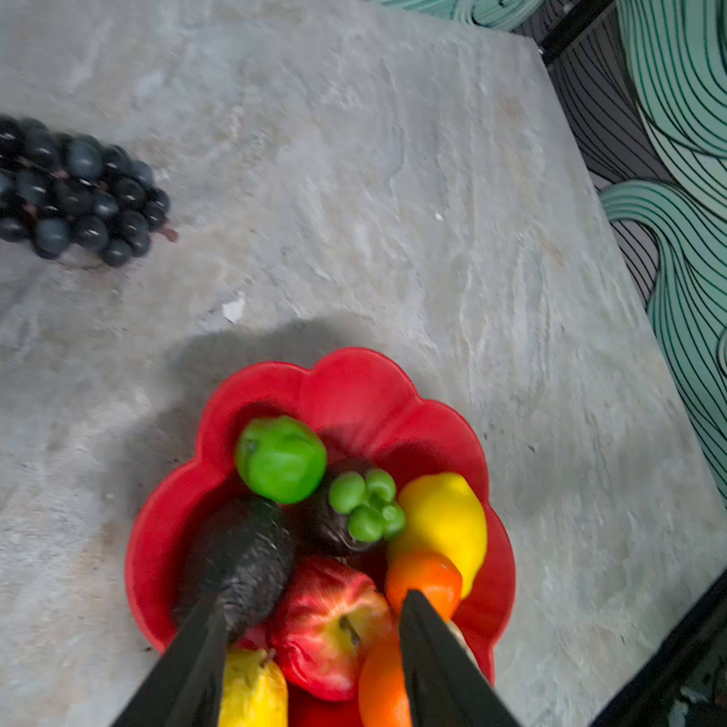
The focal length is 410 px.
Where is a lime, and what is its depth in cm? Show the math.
Position in the image: (280, 458)
Opposite edges: (239, 439), (322, 478)
Size in the image = √((322 - 239)² + (478 - 439)²) = 92 px
Physical size ≈ 5.6 cm
Depth = focal length · physical size / size in the image = 410 · 5.6 / 92 = 25.0 cm
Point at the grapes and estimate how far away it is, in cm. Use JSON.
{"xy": [3, 188], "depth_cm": 21.2}
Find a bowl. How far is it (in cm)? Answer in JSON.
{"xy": [343, 389], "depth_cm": 28.9}
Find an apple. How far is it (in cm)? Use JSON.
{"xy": [324, 623], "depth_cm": 21.4}
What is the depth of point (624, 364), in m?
0.50
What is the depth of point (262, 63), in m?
0.37
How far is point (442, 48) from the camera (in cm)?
49.6
